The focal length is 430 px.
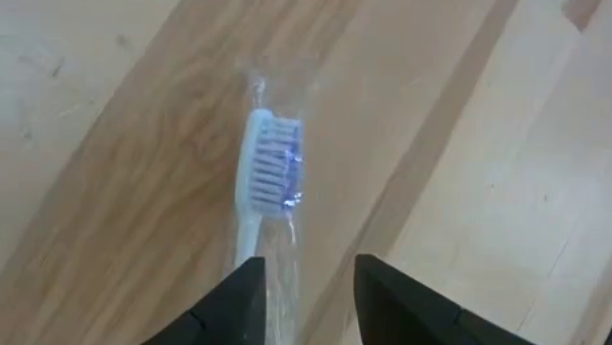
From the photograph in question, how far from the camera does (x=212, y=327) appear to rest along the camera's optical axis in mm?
65

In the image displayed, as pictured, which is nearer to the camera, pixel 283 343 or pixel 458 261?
pixel 283 343

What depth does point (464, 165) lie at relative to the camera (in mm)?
169

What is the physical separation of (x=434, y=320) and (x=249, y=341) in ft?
0.104

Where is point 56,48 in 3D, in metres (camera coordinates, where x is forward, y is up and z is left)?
(0.113, 0.034, 0.068)

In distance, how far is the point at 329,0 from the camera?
14.4 cm

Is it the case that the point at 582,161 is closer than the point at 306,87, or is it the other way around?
the point at 306,87

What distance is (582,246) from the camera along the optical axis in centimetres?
19.7

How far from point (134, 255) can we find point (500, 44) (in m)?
0.155

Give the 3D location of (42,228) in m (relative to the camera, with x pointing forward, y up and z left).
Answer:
(0.112, -0.015, 0.073)

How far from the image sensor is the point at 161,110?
0.124m

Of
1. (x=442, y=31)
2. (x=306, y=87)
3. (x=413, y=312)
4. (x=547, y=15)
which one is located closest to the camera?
(x=413, y=312)

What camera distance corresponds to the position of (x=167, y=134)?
125 mm

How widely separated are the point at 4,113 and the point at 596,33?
0.743 ft

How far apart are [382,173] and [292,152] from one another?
4.2 cm

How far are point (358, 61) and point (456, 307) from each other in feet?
0.313

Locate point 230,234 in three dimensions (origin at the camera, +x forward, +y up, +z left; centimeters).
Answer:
(13.3, -2.0, 2.4)

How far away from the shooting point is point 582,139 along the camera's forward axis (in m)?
0.194

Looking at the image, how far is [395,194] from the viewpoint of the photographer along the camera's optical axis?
15.7 cm

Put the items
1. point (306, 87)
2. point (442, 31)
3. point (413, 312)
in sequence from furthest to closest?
point (442, 31)
point (306, 87)
point (413, 312)

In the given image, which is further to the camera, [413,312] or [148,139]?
[148,139]

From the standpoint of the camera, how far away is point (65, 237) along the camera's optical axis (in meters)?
0.114

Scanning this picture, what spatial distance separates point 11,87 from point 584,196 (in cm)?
22.1
